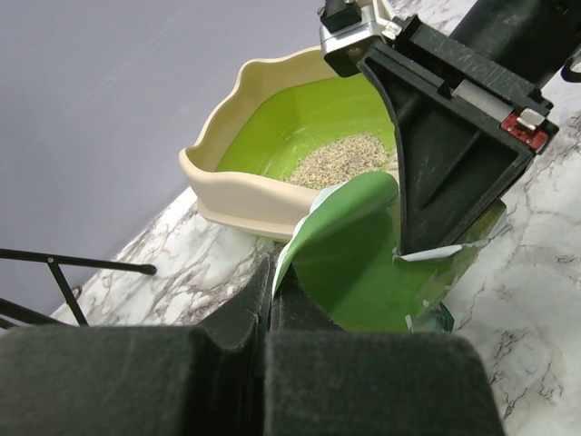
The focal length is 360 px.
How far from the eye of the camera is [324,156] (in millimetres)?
554

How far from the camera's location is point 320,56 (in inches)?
19.40

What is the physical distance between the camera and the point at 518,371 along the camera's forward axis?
292 mm

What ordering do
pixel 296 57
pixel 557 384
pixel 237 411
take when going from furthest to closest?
1. pixel 296 57
2. pixel 557 384
3. pixel 237 411

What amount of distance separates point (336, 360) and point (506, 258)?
378 mm

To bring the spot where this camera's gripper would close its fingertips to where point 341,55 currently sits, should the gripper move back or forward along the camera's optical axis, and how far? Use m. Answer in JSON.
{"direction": "forward", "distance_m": 0.091}

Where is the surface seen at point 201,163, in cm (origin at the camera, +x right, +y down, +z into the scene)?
(-13.0, -8.4, 50.3)

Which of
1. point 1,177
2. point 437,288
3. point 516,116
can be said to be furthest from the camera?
point 1,177

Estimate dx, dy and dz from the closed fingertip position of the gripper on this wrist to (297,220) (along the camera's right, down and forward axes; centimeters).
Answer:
(1.1, -2.1, 23.2)

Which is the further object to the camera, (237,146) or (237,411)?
(237,146)

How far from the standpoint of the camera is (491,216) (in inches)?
7.49

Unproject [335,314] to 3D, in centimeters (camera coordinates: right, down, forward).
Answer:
(1.9, 4.0, 15.5)

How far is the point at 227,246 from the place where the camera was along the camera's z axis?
1.846ft

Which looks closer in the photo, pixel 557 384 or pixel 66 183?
pixel 557 384

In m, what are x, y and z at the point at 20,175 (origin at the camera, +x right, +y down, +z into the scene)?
(-0.451, -0.077, 0.582)

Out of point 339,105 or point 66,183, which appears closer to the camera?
point 339,105

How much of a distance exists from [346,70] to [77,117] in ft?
1.696

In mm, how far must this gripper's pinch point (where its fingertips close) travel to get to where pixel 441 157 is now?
104

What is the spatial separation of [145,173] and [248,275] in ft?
1.095

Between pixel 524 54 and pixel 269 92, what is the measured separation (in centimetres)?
46.4

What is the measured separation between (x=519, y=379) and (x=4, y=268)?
0.786m

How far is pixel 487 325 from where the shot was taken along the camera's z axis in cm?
32.2

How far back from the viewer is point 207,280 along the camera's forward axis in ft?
1.772

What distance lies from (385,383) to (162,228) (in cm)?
70.7

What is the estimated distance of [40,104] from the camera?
0.549 metres

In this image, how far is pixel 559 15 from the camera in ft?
0.529

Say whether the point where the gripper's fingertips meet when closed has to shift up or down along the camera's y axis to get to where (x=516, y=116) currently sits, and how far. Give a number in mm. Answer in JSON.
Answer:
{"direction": "up", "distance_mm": 68}
